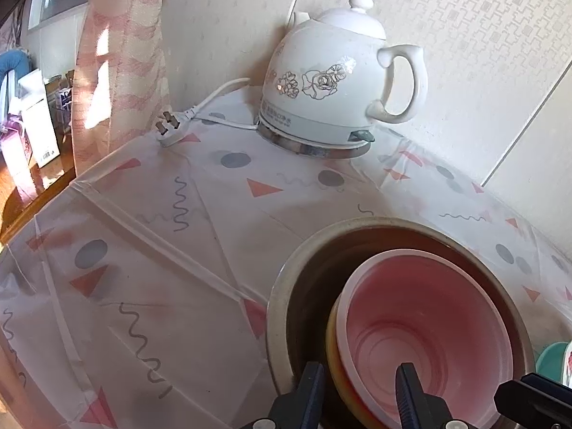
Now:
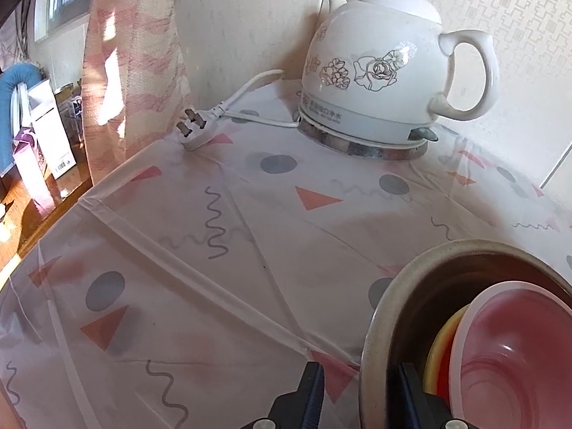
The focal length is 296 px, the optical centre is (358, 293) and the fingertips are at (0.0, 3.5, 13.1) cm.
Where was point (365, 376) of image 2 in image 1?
[270, 315]
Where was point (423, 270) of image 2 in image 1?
[323, 240]
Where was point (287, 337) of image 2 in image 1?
[227, 289]
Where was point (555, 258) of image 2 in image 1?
[482, 244]
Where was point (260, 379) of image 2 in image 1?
[203, 317]
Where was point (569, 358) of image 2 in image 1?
[474, 322]
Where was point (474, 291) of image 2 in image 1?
[366, 257]
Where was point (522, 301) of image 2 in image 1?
[419, 267]
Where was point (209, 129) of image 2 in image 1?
[181, 130]
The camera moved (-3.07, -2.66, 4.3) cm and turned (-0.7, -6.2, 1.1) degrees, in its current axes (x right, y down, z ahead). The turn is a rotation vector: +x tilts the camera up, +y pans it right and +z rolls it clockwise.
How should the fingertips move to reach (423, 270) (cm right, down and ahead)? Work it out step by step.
Match in image 1: (323, 240)
Lens distortion: small
Corrected for the turn = (323, 240) rotated by (0.7, 6.2, -1.1) degrees = (354, 237)
Parallax in x = 354 - 423 = -69 px
Pixels from centre = 354 - 358 = -4 px
Depth = (focal length * move right - pixels from centre * move ahead) / parallax = (296 * (-3.07) - (-4) * 4.3) / (-69) = (-908.72 - (-17.2)) / (-69) = -891.52 / (-69) = 12.9 cm
Right of the camera = (x - centre x) * depth / focal length = (423 - 358) * 12.9 / 296 = 2.8 cm
Down from the camera = (y - centre y) * depth / focal length = (270 - 293) * 12.9 / 296 = -1.0 cm
From the fingertips = (right, down, depth) - fingertips = (2.8, -1.0, 12.9) - (0.0, 3.5, 13.1) = (2.8, -4.5, -0.2) cm
Is that point where the fingertips would close? no
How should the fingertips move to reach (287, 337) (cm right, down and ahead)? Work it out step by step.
Match in image 1: (227, 289)
Lens distortion: small
Corrected for the turn = (227, 289) rotated by (0.7, 6.2, -1.1) degrees = (264, 288)
Parallax in y = 288 - 337 = -49 px
Pixels from centre = 288 - 293 = -5 px
Depth = (focal length * move down - pixels from centre * move ahead) / parallax = (296 * (-2.66) - (-5) * 4.3) / (-49) = (-787.36 - (-21.5)) / (-49) = -765.86 / (-49) = 15.6 cm
Right of the camera = (x - centre x) * depth / focal length = (287 - 358) * 15.6 / 296 = -3.7 cm
Down from the camera = (y - centre y) * depth / focal length = (337 - 293) * 15.6 / 296 = 2.3 cm
From the fingertips = (right, down, depth) - fingertips = (-3.7, 2.3, 15.6) - (0.0, 3.5, 13.1) = (-3.7, -1.2, 2.5) cm
Is that point where the fingertips would close? no
